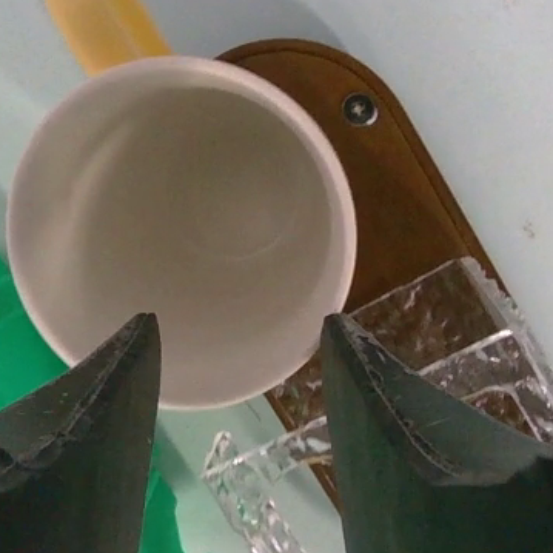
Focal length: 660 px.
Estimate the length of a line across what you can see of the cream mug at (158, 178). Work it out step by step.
Physical size: about 7.8 cm
Edges: (38, 329), (245, 71)
Size in the image = sqrt((245 - 38)^2 + (329 - 71)^2) = 331 px
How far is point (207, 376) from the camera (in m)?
0.172
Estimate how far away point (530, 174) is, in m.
0.255
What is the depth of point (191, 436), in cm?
30.1
